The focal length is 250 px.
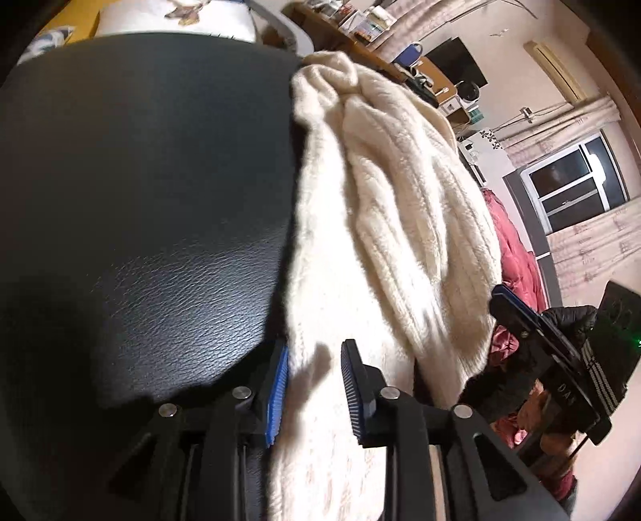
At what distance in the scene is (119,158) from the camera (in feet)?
0.275

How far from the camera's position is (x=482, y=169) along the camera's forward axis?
1896mm

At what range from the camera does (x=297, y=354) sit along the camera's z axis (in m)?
0.103

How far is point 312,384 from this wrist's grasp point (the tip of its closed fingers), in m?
0.031

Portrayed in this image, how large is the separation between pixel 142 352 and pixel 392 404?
9.4 cm

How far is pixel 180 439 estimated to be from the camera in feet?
0.165

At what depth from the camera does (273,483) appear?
0.078 metres

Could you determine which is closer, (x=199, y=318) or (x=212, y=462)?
(x=212, y=462)

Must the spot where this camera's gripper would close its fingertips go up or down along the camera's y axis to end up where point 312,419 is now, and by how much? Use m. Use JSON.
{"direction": "down", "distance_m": 0.026}

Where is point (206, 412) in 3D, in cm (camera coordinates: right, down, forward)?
(-3.4, 4.1, 6.3)

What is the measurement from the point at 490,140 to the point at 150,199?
2877 millimetres

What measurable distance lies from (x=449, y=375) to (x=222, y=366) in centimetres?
12.5

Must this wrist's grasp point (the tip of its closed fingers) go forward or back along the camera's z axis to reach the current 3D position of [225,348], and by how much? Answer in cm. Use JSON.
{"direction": "back", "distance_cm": 3.1}

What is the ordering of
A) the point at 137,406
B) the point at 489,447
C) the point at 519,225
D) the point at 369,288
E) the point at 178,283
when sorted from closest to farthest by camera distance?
the point at 489,447 → the point at 137,406 → the point at 178,283 → the point at 369,288 → the point at 519,225

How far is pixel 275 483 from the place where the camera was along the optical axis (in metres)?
0.078

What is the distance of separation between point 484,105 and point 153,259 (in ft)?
10.021

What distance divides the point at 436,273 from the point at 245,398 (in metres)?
0.135

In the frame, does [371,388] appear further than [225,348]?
No

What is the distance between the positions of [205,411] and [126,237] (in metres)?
0.079

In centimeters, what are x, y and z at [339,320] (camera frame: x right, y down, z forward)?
(1.1, 2.0, 11.7)

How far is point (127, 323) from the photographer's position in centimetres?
7.7

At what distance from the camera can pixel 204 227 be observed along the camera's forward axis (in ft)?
0.346

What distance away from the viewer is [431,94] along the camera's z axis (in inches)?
44.70

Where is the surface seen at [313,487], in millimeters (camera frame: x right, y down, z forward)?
(-1, 96, 84)

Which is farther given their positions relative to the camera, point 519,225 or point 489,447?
point 519,225

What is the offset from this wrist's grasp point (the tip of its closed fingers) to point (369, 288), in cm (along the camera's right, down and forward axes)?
(2.9, -3.0, 0.2)

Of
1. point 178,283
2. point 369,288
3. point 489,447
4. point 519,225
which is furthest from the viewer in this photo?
point 519,225
